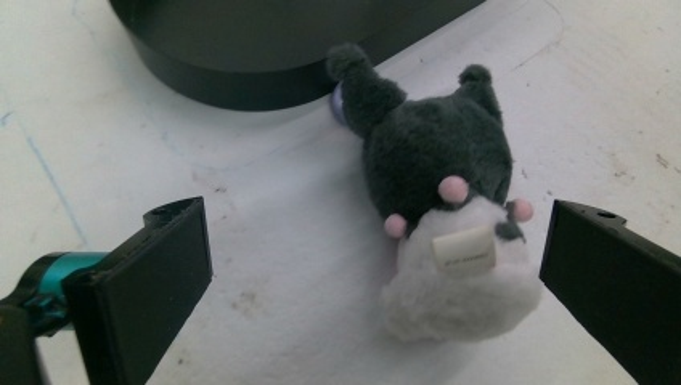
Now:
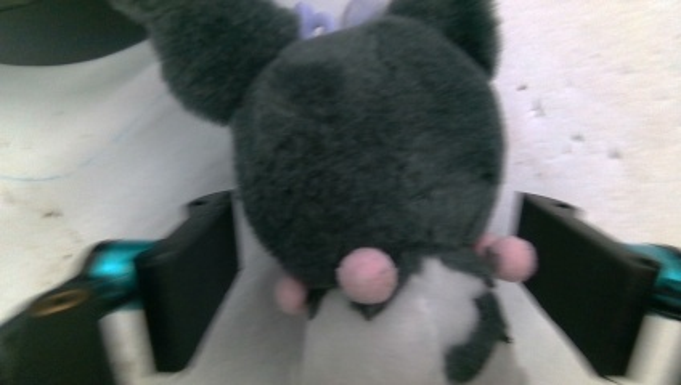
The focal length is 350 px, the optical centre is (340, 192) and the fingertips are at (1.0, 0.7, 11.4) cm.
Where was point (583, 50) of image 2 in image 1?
[546, 147]
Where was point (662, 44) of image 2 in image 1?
[589, 150]
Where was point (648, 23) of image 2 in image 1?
[579, 139]
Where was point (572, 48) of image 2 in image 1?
[540, 145]
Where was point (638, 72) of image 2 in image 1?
[579, 163]
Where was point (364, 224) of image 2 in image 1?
[452, 165]
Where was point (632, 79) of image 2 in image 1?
[576, 165]
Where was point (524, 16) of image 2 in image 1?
[512, 125]
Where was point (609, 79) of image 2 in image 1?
[563, 164]
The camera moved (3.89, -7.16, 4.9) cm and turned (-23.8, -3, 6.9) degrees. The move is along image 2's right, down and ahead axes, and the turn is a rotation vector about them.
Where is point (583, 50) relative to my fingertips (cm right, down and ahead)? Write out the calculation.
Match in image 1: (546, 147)
Lens distortion: small
Corrected for the turn = (546, 147) rotated by (23.8, 3, -6.9) degrees = (594, -58)
Disparity in y = -58 - 50 = -108 px
Pixels from centre = -58 - 192 = -250 px
Depth = (focal length * move down - pixels from centre * move ahead) / disparity = (350 * (-7.16) - (-250) * 4.9) / (-108) = (-2506 - (-1225)) / (-108) = -1281 / (-108) = 11.9 cm
Right of the camera ≈ 8.4 cm
Down from the camera ≈ -4.9 cm
Offset = (right, down, depth) - fingertips = (8.4, -4.9, 11.9) - (1.0, 0.7, 11.4) = (7.4, -5.6, 0.5) cm
Between the fingers? no
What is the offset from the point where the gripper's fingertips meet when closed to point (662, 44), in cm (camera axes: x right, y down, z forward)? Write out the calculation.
Match in image 1: (589, 150)
Lens distortion: small
Corrected for the turn = (589, 150) rotated by (23.8, 3, -6.9) degrees = (649, -62)
Disparity in y = -62 - 44 = -106 px
Pixels from centre = -62 - 192 = -254 px
Depth = (focal length * move down - pixels from centre * move ahead) / disparity = (350 * (-7.16) - (-254) * 4.9) / (-106) = (-2506 - (-1244.6)) / (-106) = -1261.4 / (-106) = 11.9 cm
Right of the camera = (x - centre x) * depth / focal length = (662 - 340) * 11.9 / 350 = 10.9 cm
Down from the camera = (y - centre y) * depth / focal length = (44 - 192) * 11.9 / 350 = -5.0 cm
Offset = (right, down, depth) - fingertips = (10.9, -5.0, 11.9) - (1.0, 0.7, 11.4) = (9.9, -5.7, 0.5) cm
Between the fingers? no
